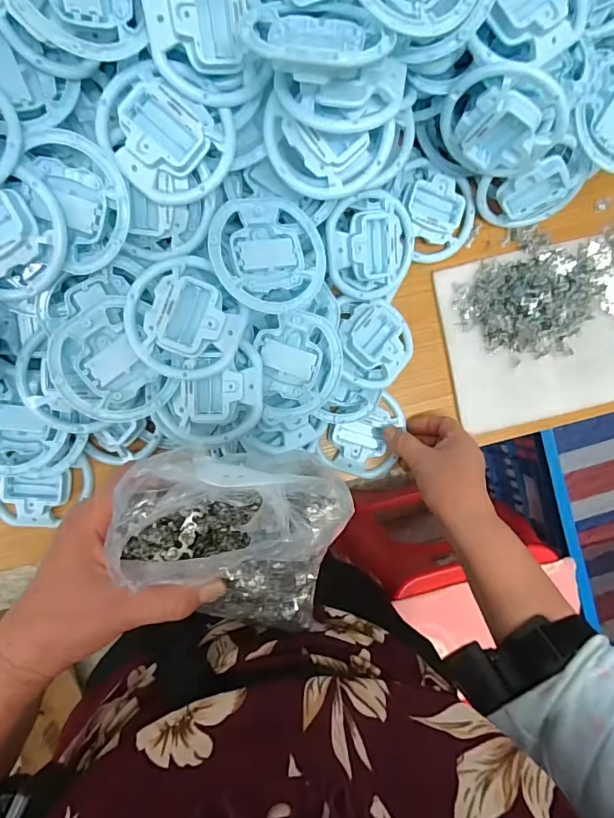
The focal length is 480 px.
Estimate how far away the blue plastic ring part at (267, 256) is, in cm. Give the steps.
Edge pixels: (208, 255), (326, 255)
Physical size: about 10.3 cm
Size in pixels = 326 - 208 = 118 px
Depth = focal length * physical size / size in pixels = 480 * 10.3 / 118 = 41.9 cm
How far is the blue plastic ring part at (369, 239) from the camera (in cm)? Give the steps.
Edge pixels: (369, 191), (369, 301)
Physical size: about 11.0 cm
Size in pixels = 301 - 191 = 110 px
Depth = focal length * physical size / size in pixels = 480 * 11.0 / 110 = 48.0 cm
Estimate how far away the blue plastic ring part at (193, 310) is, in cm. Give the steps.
Edge pixels: (123, 317), (248, 317)
Physical size: about 10.5 cm
Size in pixels = 248 - 123 = 125 px
Depth = focal length * physical size / size in pixels = 480 * 10.5 / 125 = 40.3 cm
